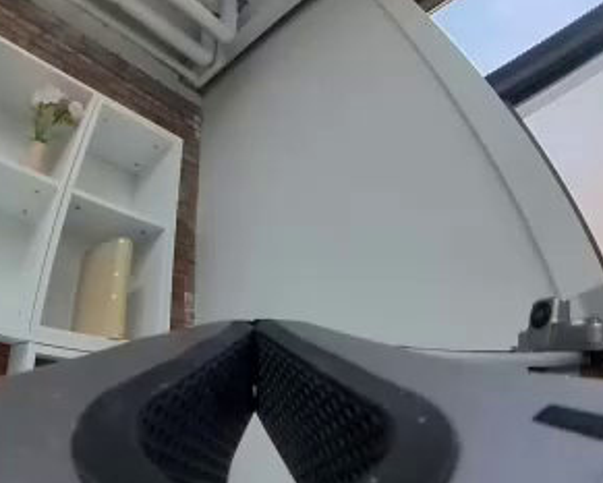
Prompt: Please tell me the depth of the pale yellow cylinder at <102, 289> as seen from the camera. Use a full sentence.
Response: The pale yellow cylinder at <102, 289> lies at roughly 62 centimetres from the camera.

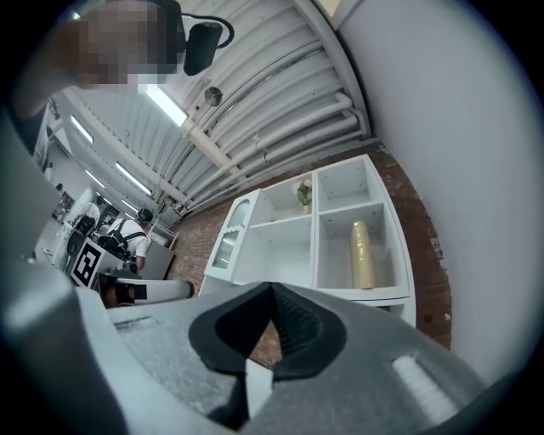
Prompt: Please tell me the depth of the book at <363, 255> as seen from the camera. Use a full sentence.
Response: The book at <363, 255> lies at roughly 34 centimetres from the camera.

